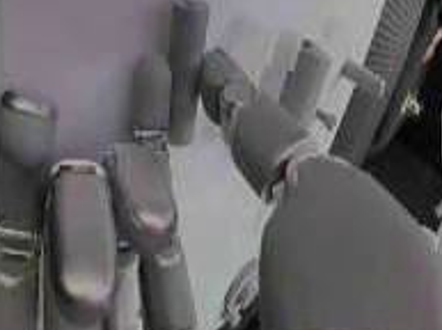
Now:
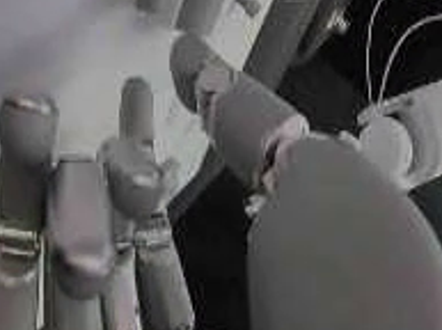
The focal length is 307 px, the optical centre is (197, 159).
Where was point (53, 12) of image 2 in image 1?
[168, 152]
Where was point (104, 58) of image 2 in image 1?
[205, 184]
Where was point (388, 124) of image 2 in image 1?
out of view
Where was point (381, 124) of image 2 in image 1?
out of view
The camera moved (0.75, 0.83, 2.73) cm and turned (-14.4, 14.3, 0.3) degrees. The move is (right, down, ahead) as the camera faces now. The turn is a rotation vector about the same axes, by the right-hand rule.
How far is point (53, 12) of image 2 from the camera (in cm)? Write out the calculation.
Same point in image 1: (168, 152)
Lens distortion: too large to triangulate
Depth ~ 11.2 cm
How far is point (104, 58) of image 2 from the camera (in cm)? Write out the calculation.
Same point in image 1: (205, 184)
Lens distortion: too large to triangulate
Depth ~ 15.6 cm
